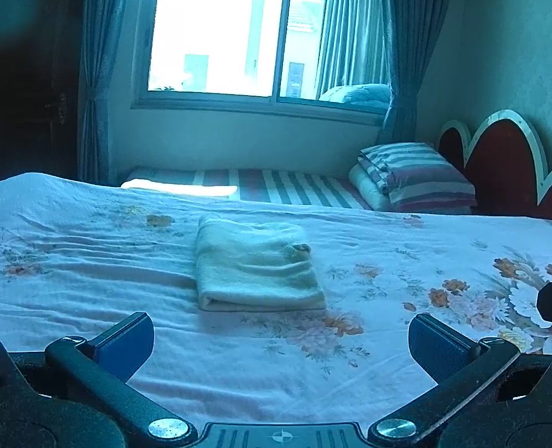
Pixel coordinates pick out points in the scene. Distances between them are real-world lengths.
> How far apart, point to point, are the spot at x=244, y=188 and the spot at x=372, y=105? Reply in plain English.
My estimate is 111 cm.
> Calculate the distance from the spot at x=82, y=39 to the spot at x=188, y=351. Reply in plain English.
Looks like 214 cm.
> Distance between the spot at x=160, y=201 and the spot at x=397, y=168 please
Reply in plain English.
Looks like 135 cm.
